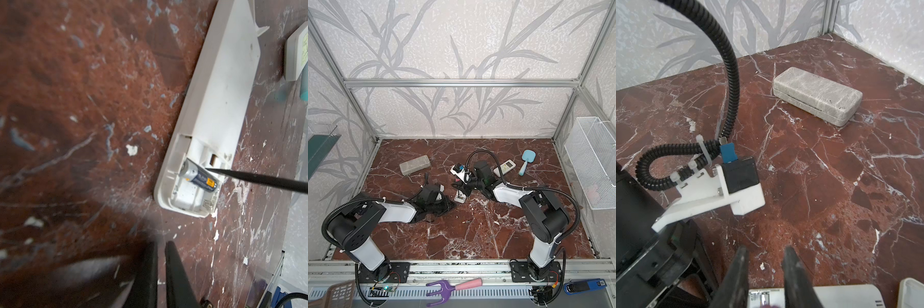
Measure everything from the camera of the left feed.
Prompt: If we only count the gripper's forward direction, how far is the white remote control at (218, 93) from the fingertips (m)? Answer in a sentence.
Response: For the fingertips to be even with the white remote control at (218, 93), the arm must advance 0.04 m.

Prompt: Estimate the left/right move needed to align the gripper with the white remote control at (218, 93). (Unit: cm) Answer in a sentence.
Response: To line the gripper up with the white remote control at (218, 93), it needs to move 3 cm to the right.

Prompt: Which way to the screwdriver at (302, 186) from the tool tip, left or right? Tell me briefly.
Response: Measured against the claw, the screwdriver at (302, 186) lies right.

